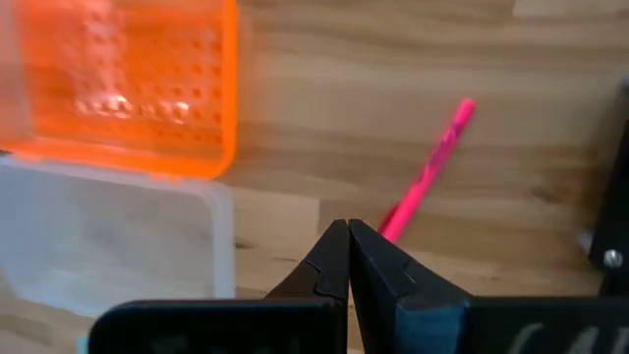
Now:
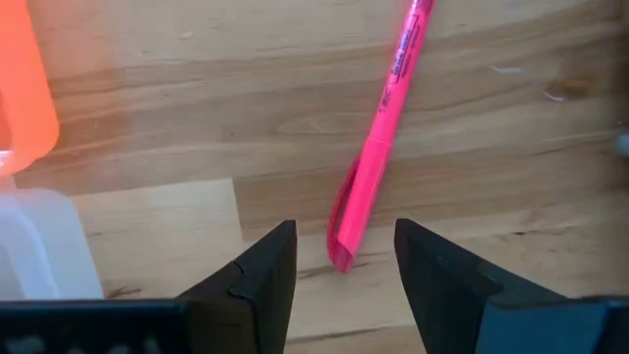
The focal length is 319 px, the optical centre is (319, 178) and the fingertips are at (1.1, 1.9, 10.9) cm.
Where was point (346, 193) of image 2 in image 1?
[384, 224]
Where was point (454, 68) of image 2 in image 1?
[471, 167]
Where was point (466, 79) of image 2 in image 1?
[477, 175]
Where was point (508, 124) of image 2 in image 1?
[501, 208]
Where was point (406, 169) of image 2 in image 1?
[427, 219]
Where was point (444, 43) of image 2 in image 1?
[469, 150]
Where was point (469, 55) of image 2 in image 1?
[483, 161]
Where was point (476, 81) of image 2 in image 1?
[484, 177]
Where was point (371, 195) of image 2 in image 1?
[400, 229]
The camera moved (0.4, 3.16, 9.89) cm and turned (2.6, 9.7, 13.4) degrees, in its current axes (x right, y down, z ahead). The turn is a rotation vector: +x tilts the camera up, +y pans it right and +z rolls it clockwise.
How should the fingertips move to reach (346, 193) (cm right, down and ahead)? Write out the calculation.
Same point in image 1: (384, 224)
Lens distortion: small
Without the rotation = (384, 224) rotated by (-2.6, -9.7, -13.4) degrees = (340, 228)
Disparity in y = 228 - 193 = 35 px
Pixels from centre = 228 - 178 = 50 px
Depth = (focal length * move down - pixels from centre * move ahead) / disparity = (319 * 3.16 - 50 * 9.89) / 35 = (1008.04 - 494.5) / 35 = 513.54 / 35 = 14.7 cm
Right of the camera = (x - centre x) * depth / focal length = (346 - 319) * 14.7 / 319 = 1.2 cm
Down from the camera = (y - centre y) * depth / focal length = (193 - 178) * 14.7 / 319 = 0.7 cm
Offset = (right, down, depth) - fingertips = (1.2, 0.7, 14.7) - (1.1, 1.9, 10.9) = (0.1, -1.2, 3.8) cm
Would the fingertips close on that exact spot? no
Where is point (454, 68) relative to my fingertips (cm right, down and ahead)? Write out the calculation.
Same point in image 1: (471, 167)
Lens distortion: small
Without the rotation = (471, 167) rotated by (-2.6, -9.7, -13.4) degrees = (405, 155)
Disparity in y = 155 - 68 = 87 px
Pixels from centre = 155 - 178 = -23 px
Depth = (focal length * move down - pixels from centre * move ahead) / disparity = (319 * 3.16 - (-23) * 9.89) / 87 = (1008.04 - (-227.47)) / 87 = 1235.51 / 87 = 14.2 cm
Right of the camera = (x - centre x) * depth / focal length = (454 - 319) * 14.2 / 319 = 6.0 cm
Down from the camera = (y - centre y) * depth / focal length = (68 - 178) * 14.2 / 319 = -4.9 cm
Offset = (right, down, depth) - fingertips = (6.0, -4.9, 14.2) - (1.1, 1.9, 10.9) = (4.9, -6.8, 3.3) cm
Would the fingertips close on that exact spot? no
